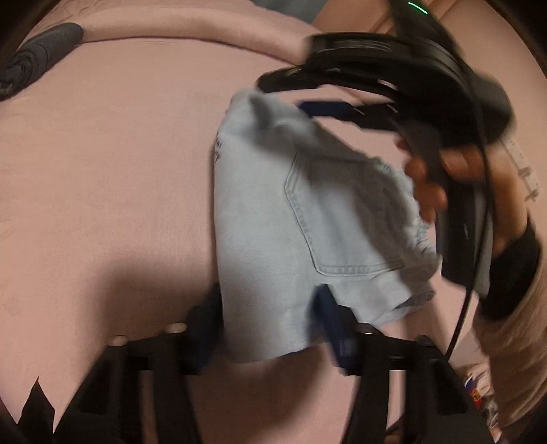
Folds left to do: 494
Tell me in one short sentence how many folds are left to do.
There are 494 folds left to do.
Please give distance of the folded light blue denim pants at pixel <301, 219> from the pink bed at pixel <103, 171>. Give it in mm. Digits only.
145
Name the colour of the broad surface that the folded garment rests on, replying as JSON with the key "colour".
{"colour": "pink"}
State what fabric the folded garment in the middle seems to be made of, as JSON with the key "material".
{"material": "denim"}
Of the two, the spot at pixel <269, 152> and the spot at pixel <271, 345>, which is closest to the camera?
spot at pixel <271, 345>
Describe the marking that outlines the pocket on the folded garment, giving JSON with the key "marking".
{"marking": "lines of stitching"}
